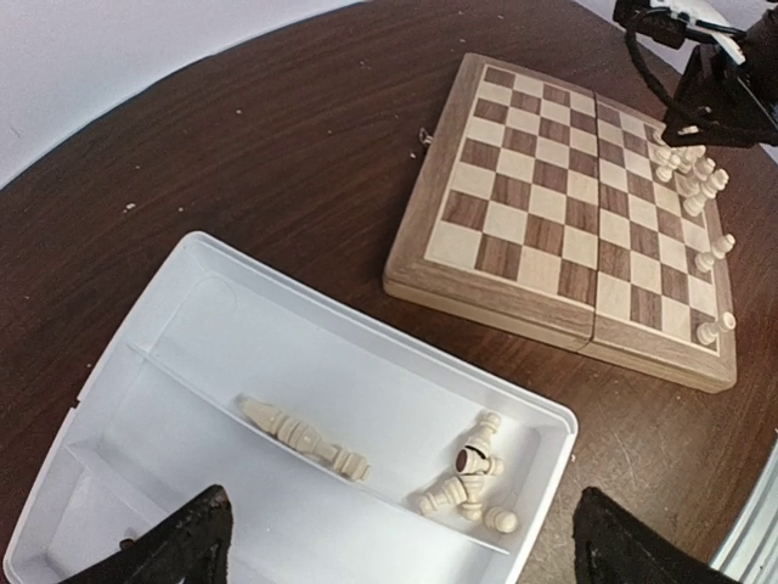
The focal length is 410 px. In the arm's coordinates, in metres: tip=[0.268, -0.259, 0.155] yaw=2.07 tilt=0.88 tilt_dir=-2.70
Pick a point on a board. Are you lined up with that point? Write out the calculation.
Board: at (543, 234)
Spot straight below the gripper: (388, 502)
Error right in the image ≈ 0.108 m
Error up in the image ≈ 0.176 m
Image right, in the arm's axes = (cos(yaw), sin(yaw)) = (cos(2.07), sin(2.07)) = (-0.479, 0.878)
Image up, in the arm's axes = (-sin(yaw), cos(yaw)) = (-0.878, -0.479)
Move = error right × image right + error up × image up = 0.108 × (-0.479, 0.878) + 0.176 × (-0.878, -0.479) = (-0.206, 0.011) m
Goal = tip + move = (0.268, -0.259) + (-0.206, 0.011) = (0.062, -0.248) m
Distance to move = √((-0.206)² + 0.011²) = 0.206 m
Lined up (within 0.02 m)? 0.206 ≥ 0.02, so no
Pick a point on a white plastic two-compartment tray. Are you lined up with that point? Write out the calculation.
White plastic two-compartment tray: at (220, 327)
Spot straight below the gripper: (388, 502)
Error right in the image ≈ -0.114 m
Error up in the image ≈ 0.104 m
Image right, in the arm's axes = (cos(yaw), sin(yaw)) = (cos(2.07), sin(2.07)) = (-0.479, 0.878)
Image up, in the arm's axes = (-sin(yaw), cos(yaw)) = (-0.878, -0.479)
Move = error right × image right + error up × image up = -0.114 × (-0.479, 0.878) + 0.104 × (-0.878, -0.479) = (-0.037, -0.150) m
Goal = tip + move = (0.268, -0.259) + (-0.037, -0.150) = (0.231, -0.409) m
Distance to move = √((-0.037)² + (-0.150)²) = 0.154 m
Lined up (within 0.02 m)? 0.154 ≥ 0.02, so no
